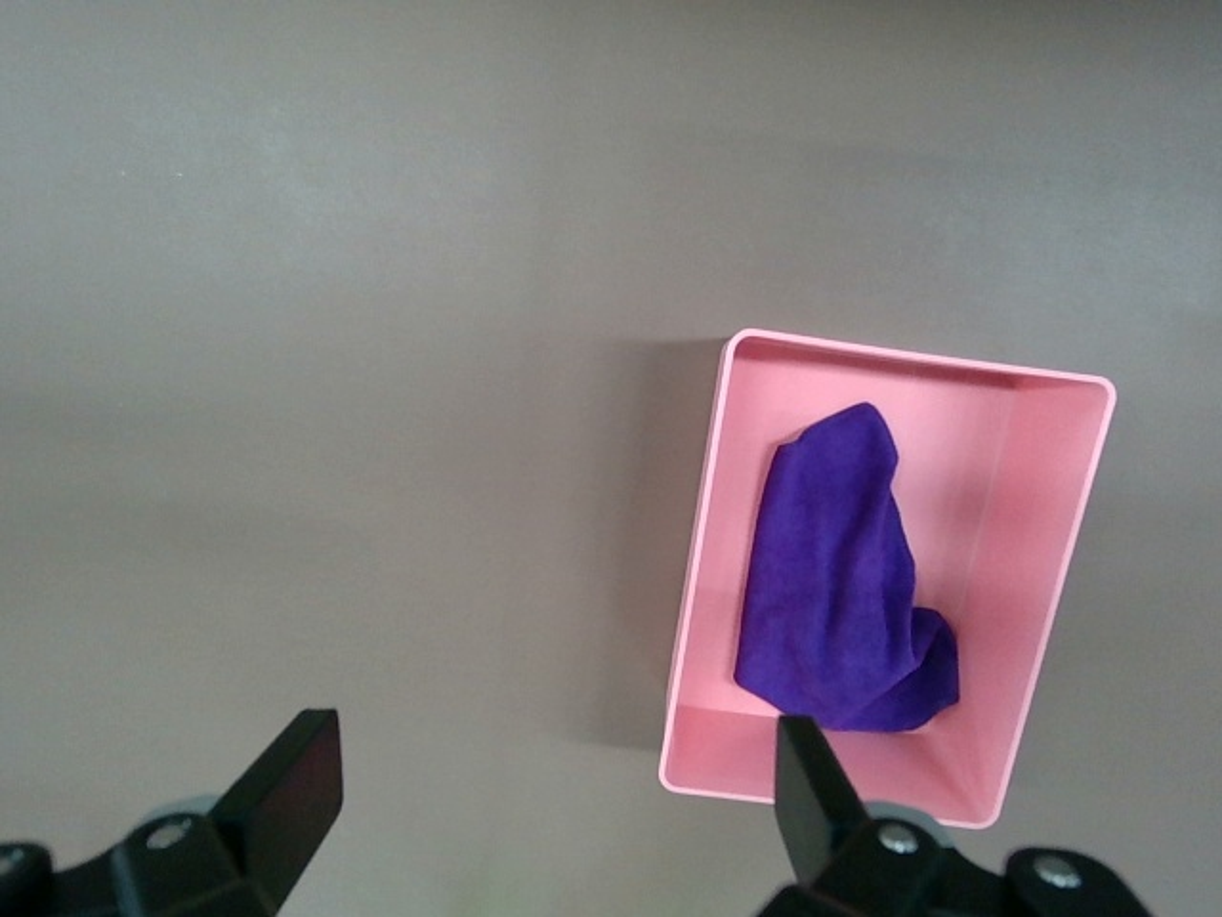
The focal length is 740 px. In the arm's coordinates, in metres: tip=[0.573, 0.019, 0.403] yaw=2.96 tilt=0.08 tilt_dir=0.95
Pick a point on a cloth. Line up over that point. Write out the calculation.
Cloth: at (837, 648)
Going straight down, the gripper lands at: (613, 441)
Error right in the image: about 0.169 m
Error up in the image: about -0.158 m
Image right, in the arm's axes = (cos(yaw), sin(yaw)) = (cos(2.96), sin(2.96)) = (-0.984, 0.181)
Image up, in the arm's axes = (-sin(yaw), cos(yaw)) = (-0.181, -0.984)
Move = error right * image right + error up * image up = 0.169 * (-0.984, 0.181) + (-0.158) * (-0.181, -0.984) = (-0.138, 0.186) m
Target = tip + move = (0.573, 0.019) + (-0.138, 0.186) = (0.435, 0.205) m
Length of the move = sqrt((-0.138)^2 + 0.186^2) = 0.232 m
Lined up already (within 0.02 m)? 0.232 >= 0.02, so no
